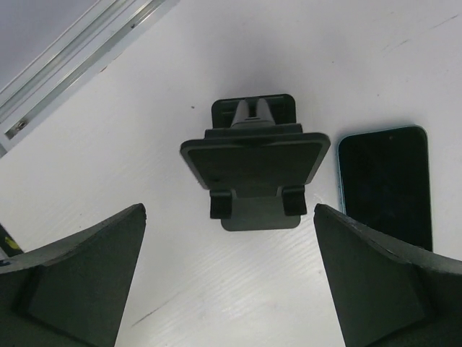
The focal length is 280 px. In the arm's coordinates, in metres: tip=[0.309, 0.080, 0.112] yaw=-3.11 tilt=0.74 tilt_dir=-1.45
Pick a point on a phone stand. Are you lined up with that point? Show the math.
Phone stand: pixel (255, 162)
Where the gripper would land if lowered vertically: (235, 193)
Error right in the image ≈ 0.014 m
Error up in the image ≈ 0.026 m
Image right, in the arm's axes = (cos(yaw), sin(yaw)) = (cos(-3.11), sin(-3.11)) = (-1.000, -0.032)
Image up, in the arm's axes = (-sin(yaw), cos(yaw)) = (0.032, -1.000)
Move = error right × image right + error up × image up = 0.014 × (-1.000, -0.032) + 0.026 × (0.032, -1.000) = (-0.013, -0.026) m
New position = tip + move = (0.309, 0.080) + (-0.013, -0.026) = (0.296, 0.054) m
Length of the move = √((-0.013)² + (-0.026)²) = 0.029 m
Lined up (within 0.02 m)? 0.029 ≥ 0.02, so no
